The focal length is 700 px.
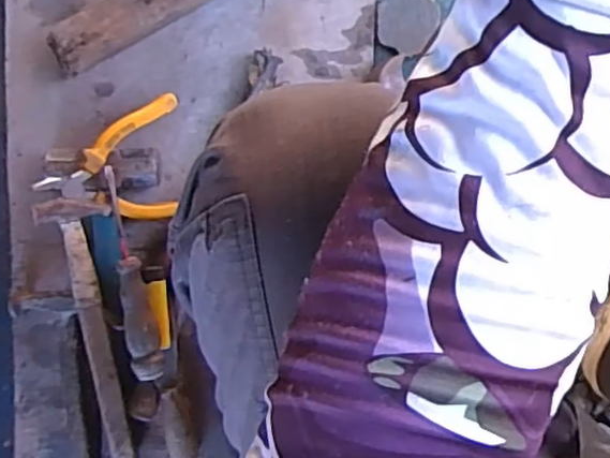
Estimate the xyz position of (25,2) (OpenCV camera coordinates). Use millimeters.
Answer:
(-273, -219, 681)

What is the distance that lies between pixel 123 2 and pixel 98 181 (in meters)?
0.165

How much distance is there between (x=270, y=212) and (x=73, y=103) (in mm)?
483

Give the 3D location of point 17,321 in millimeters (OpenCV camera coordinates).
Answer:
(-284, 91, 682)

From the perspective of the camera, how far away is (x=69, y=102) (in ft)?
2.284

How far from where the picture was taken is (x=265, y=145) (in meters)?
0.276

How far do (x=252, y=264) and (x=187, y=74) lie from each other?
46.6 cm

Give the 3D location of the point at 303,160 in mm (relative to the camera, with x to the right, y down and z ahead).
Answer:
(-1, -25, 263)

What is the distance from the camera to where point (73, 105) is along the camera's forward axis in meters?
0.677

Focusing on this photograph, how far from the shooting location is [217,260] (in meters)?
0.277

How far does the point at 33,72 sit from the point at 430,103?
0.584 metres

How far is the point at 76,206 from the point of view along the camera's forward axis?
2.023 ft

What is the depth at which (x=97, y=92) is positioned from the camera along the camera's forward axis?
0.688 m

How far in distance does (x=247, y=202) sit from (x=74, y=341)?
1.497 ft

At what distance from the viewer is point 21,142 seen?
684mm

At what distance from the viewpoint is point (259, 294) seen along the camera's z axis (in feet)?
0.883

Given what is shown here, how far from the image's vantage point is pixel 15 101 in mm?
685

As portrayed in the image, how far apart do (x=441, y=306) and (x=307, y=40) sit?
552 mm
